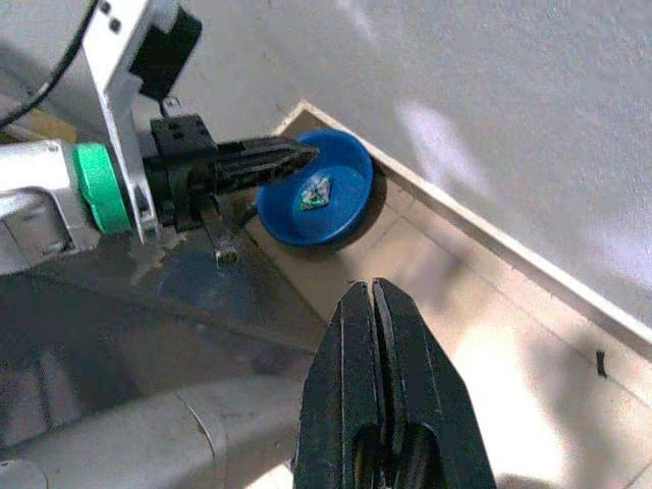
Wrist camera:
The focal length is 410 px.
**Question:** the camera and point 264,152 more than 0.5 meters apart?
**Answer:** No.

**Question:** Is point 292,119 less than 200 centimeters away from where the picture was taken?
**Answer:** Yes.

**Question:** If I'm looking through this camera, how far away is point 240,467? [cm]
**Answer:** Approximately 33.8 centimeters.

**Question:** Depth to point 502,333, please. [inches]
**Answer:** Approximately 29.9 inches.

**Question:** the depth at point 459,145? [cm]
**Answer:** Approximately 53.9 centimeters.

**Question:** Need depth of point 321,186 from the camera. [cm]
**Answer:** Approximately 101.0 centimeters.

